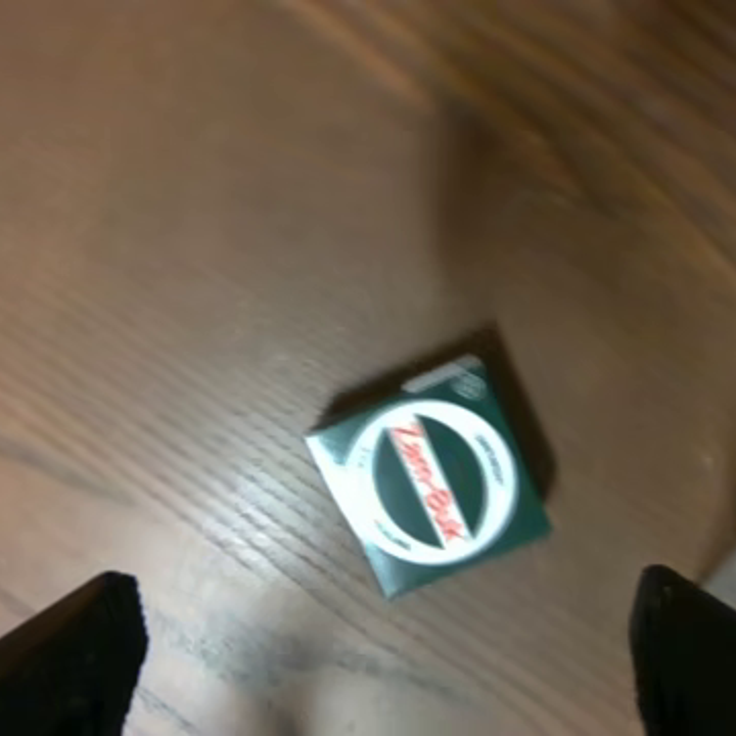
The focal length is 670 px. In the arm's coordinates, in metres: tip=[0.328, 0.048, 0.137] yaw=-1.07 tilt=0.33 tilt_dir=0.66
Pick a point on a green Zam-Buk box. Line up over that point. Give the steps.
Green Zam-Buk box: pixel (418, 458)
Going straight down, the gripper lands at: (389, 424)
Gap right in the image ≈ 0.010 m
Gap up in the image ≈ -0.011 m
Image right, in the arm's axes = (cos(yaw), sin(yaw)) = (cos(-1.07), sin(-1.07)) = (0.480, -0.877)
Image up, in the arm's axes = (-sin(yaw), cos(yaw)) = (0.877, 0.480)
Move = gap right * image right + gap up * image up = 0.010 * (0.480, -0.877) + (-0.011) * (0.877, 0.480) = (-0.005, -0.014) m
Target = tip + move = (0.328, 0.048) + (-0.005, -0.014) = (0.323, 0.034) m
Length of the move = sqrt((-0.005)^2 + (-0.014)^2) = 0.015 m
Lined up to begin with (within 0.02 m)? 0.015 < 0.02, so yes
